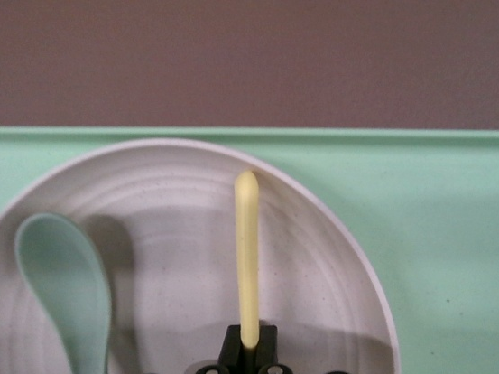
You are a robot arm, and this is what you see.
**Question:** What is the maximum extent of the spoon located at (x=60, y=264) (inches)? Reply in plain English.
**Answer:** Measured end to end, the spoon located at (x=60, y=264) is approximately 3.0 inches.

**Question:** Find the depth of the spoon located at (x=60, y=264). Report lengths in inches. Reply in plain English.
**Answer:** In this image, the depth of the spoon located at (x=60, y=264) is roughly 6.2 inches.

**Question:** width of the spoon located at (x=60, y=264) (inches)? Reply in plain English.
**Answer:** To grasp the spoon located at (x=60, y=264), the gripper must open about 1.2 inches.

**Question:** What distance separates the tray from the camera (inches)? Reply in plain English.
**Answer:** The image puts the tray at a depth of 6.4 inches.

